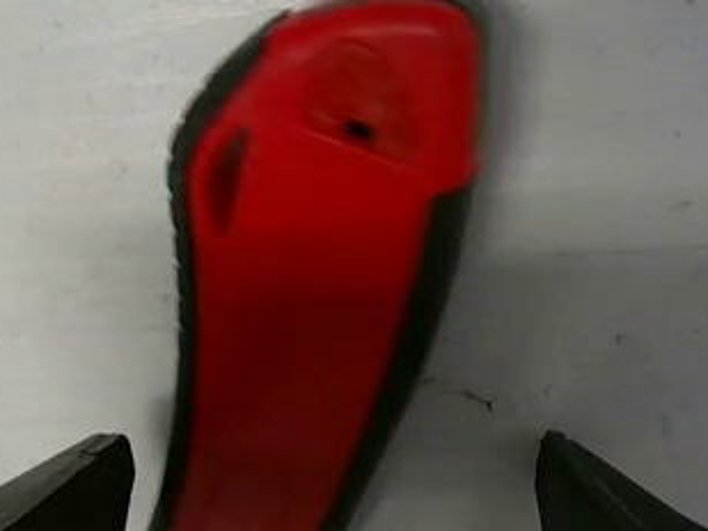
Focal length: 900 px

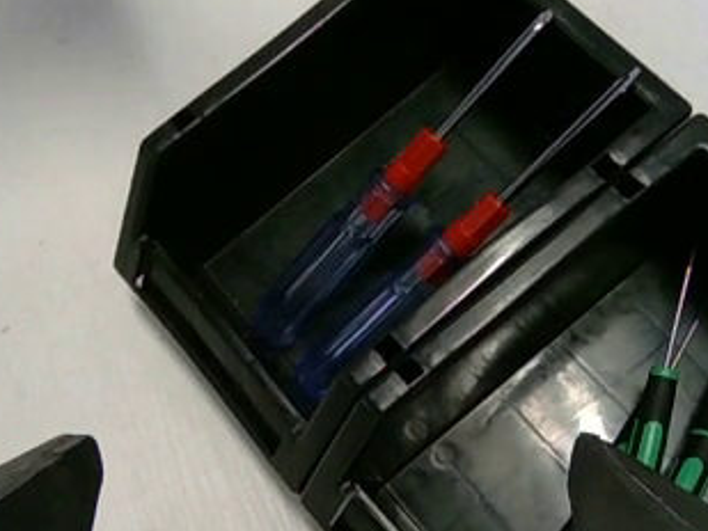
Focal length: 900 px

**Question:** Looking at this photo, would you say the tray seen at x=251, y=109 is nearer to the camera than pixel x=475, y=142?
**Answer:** yes

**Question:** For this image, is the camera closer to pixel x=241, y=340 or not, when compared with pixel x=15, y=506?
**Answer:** no

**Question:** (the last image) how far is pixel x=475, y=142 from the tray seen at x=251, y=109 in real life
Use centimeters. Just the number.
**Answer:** 10.2

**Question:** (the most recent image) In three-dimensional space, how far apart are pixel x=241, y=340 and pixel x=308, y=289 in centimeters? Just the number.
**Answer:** 3.2

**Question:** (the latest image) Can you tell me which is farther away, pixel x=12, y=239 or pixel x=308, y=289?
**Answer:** pixel x=12, y=239

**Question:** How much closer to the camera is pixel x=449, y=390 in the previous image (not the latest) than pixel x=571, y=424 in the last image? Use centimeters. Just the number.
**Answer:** 18.8

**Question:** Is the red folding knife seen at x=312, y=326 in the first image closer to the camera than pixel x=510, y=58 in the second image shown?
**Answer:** yes

